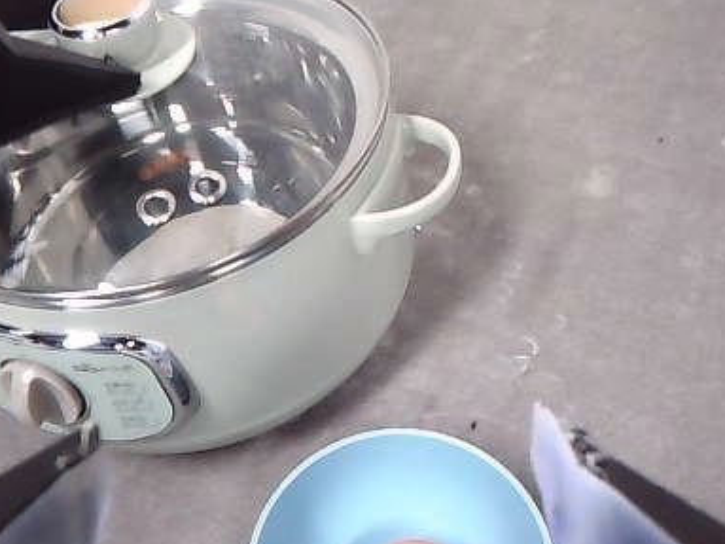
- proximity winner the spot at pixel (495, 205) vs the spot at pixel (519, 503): The spot at pixel (519, 503)
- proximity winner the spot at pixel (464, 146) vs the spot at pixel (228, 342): The spot at pixel (228, 342)
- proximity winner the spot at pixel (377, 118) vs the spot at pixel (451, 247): The spot at pixel (377, 118)
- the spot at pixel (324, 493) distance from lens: 0.371 meters
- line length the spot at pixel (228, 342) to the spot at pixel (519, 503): 0.137 meters
